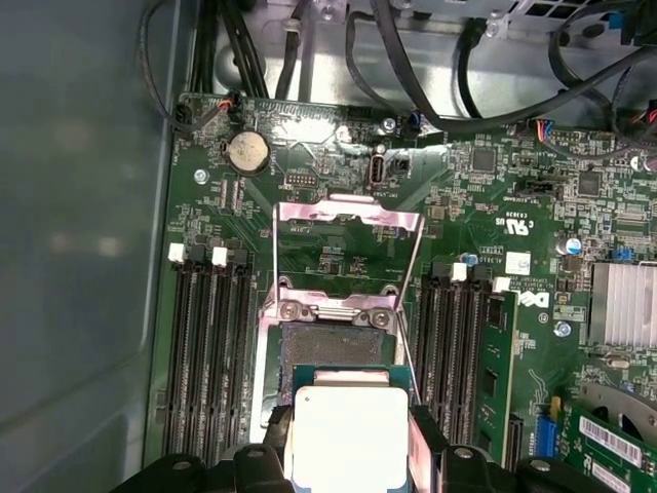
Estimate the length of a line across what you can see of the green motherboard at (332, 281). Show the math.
Actual size ≈ 22.4 cm
Opposite edges: (160, 281), (591, 281)
Apparent size = 591 − 160 = 431 px
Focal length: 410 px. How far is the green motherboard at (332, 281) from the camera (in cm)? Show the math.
Depth = focal length × actual size ÷ apparent size = 410 × 22.4 ÷ 431 = 21.3 cm
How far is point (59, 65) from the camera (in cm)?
12.2
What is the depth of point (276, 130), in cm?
21.1
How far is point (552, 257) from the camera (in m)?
0.213
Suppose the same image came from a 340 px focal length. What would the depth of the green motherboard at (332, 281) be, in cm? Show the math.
Depth = focal length × actual size ÷ apparent size = 340 × 22.4 ÷ 431 = 17.7 cm
